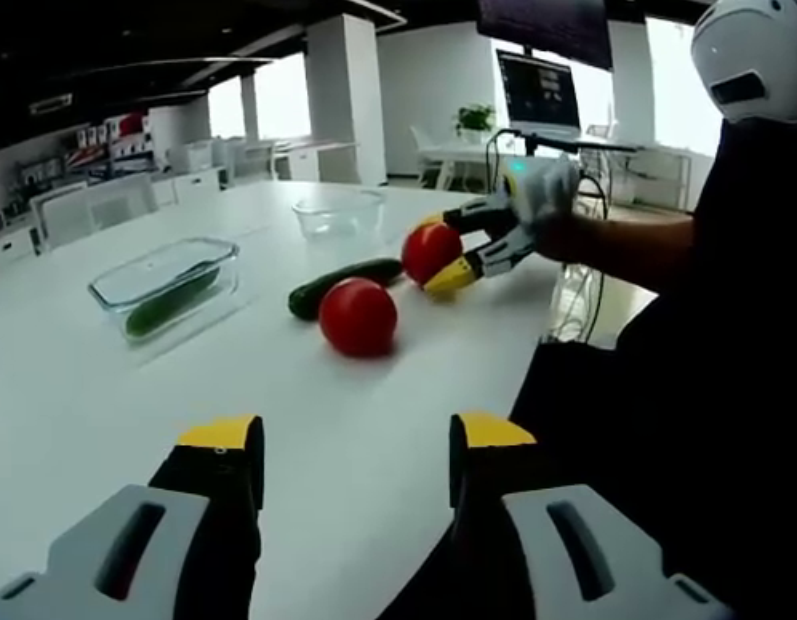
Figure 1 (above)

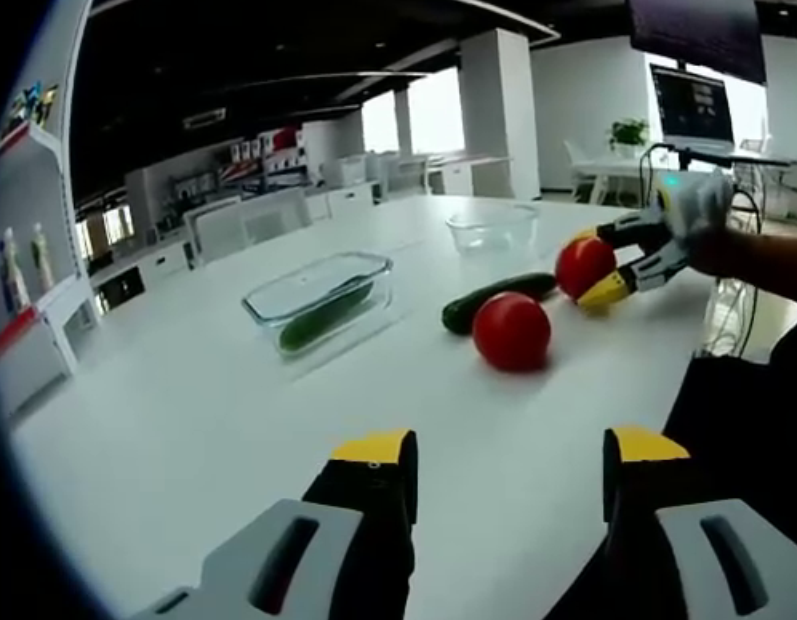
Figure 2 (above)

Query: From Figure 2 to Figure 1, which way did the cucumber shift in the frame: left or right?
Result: left
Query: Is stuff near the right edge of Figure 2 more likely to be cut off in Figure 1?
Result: no
